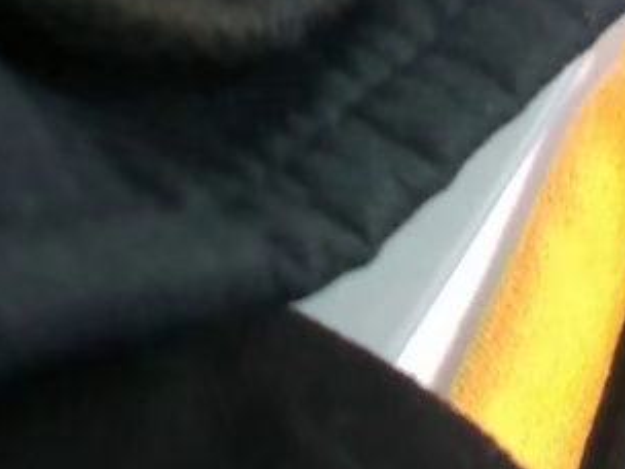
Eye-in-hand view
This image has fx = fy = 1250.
The z-distance from the camera to the spot at (274,171) is 9 cm.
The z-distance from the camera to the spot at (303,118) is 9 cm.
The z-distance from the camera to the spot at (229,56) is 9 cm.
The z-distance from the camera to the spot at (393,177) is 9 cm.
The z-distance from the camera to the spot at (138,79) is 8 cm.
The z-distance from the camera to the spot at (64,23) is 8 cm.
Measured from the camera, the spot at (159,118) is 8 cm away.
The spot at (274,171) and the spot at (159,118) sit about 1 cm from each other.
